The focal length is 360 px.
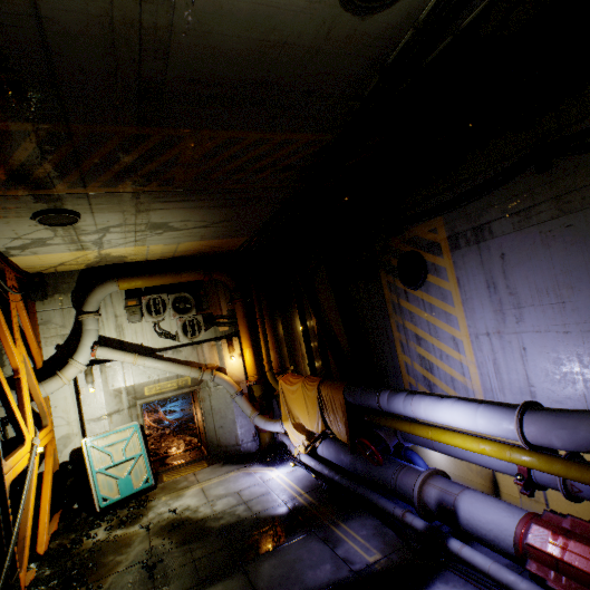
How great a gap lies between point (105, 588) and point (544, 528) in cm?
742

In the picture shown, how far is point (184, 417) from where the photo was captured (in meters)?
19.1

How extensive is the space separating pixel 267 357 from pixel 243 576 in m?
6.64

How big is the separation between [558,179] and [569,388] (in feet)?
9.90

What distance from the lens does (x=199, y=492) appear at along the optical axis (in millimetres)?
9803

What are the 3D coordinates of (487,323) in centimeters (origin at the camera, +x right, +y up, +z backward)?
(336, -53, -639)

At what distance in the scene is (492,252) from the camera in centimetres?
614

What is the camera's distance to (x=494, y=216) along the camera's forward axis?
602 cm

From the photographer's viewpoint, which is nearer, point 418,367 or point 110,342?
point 418,367

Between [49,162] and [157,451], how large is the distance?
11937mm

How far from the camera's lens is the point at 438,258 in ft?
23.4

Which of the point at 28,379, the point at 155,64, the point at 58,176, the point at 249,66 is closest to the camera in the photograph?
the point at 155,64

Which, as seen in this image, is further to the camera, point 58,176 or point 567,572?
point 58,176

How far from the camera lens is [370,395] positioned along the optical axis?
7735mm

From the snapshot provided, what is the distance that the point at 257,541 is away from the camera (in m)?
7.04

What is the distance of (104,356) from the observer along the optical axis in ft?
35.2

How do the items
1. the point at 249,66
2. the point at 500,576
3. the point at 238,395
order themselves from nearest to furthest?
the point at 249,66 → the point at 500,576 → the point at 238,395

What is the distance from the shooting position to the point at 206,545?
7.18 metres

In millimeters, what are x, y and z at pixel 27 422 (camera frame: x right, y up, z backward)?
(-6320, -3014, -8092)

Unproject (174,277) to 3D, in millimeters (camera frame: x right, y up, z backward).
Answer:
(-4078, 569, -11854)

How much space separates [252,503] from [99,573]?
3.38 meters

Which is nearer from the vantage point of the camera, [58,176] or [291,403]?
[58,176]

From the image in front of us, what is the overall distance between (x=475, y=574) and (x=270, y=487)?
212 inches
